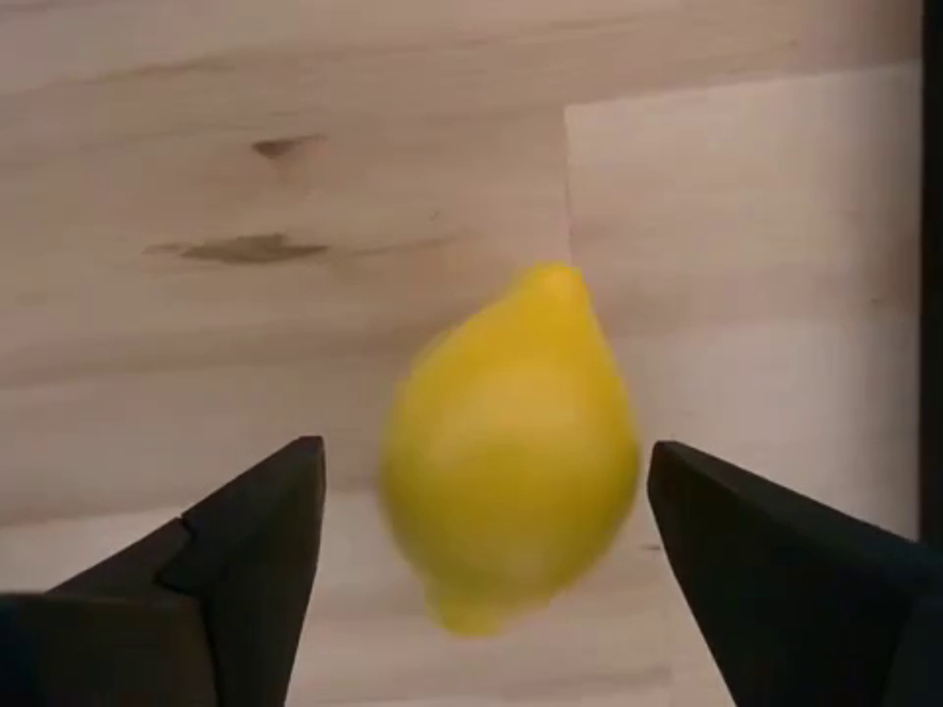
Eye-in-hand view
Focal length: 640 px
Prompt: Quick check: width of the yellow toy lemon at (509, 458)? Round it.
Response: Just about 4 centimetres.

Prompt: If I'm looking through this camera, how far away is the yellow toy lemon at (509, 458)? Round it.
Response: Roughly 8 centimetres from the viewpoint.

